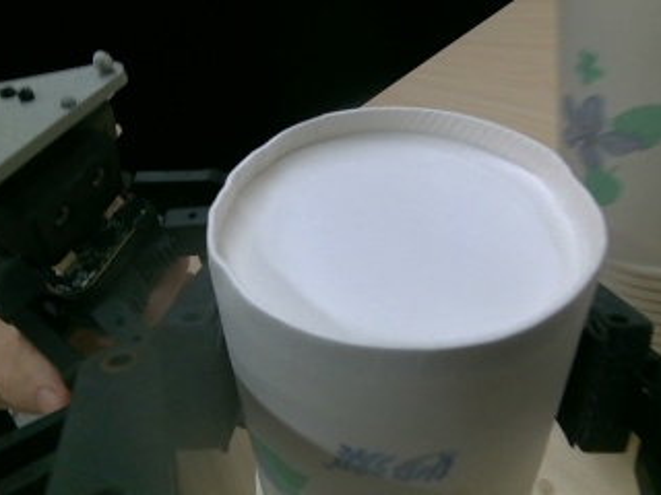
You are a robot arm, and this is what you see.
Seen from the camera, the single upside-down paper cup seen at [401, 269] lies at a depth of 65 mm.
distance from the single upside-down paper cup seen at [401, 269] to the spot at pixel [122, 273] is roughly 135 mm
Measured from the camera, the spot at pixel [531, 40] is 473 mm away.
